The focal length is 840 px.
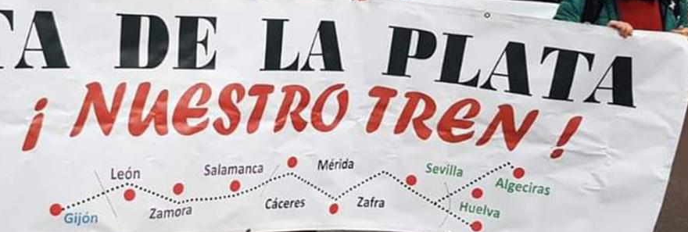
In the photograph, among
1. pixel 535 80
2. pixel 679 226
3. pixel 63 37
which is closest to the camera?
pixel 63 37

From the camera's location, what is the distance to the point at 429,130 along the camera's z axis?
326 cm

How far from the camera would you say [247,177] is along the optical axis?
3.08 metres

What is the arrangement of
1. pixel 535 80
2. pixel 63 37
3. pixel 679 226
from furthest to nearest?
1. pixel 679 226
2. pixel 535 80
3. pixel 63 37

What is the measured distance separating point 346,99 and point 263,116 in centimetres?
33

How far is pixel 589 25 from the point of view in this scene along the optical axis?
330 cm

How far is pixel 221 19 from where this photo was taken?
2979mm

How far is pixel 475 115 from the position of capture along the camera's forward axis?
3.27 metres

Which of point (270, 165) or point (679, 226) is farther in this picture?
point (679, 226)

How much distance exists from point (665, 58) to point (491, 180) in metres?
0.80

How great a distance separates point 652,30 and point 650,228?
777 millimetres

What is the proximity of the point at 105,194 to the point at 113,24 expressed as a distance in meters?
0.60

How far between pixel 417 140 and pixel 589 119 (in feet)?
2.18

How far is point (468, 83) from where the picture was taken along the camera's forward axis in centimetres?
324

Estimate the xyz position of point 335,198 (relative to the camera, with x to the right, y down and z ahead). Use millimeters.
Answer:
(-37, 320, 3242)

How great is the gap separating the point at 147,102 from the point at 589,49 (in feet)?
5.52

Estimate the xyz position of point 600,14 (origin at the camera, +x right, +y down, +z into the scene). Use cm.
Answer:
(102, -41, 347)

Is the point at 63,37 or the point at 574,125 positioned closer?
the point at 63,37

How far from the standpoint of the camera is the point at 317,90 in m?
3.14

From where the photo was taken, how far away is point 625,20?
11.5 feet

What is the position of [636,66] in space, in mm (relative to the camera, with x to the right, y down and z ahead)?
(1107, -192, 3325)

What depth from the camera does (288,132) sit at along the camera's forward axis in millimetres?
3130
